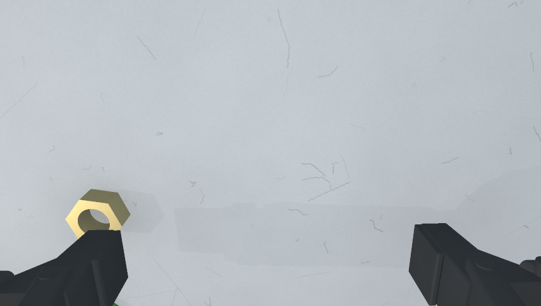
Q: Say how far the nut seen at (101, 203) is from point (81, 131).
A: 1.0 in
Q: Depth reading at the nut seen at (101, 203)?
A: 4.6 in
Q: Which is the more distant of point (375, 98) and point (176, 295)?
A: point (176, 295)
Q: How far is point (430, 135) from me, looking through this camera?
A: 4.7 in
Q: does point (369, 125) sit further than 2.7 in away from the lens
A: yes
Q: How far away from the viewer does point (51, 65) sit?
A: 4.3 in
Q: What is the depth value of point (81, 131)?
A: 4.6 in
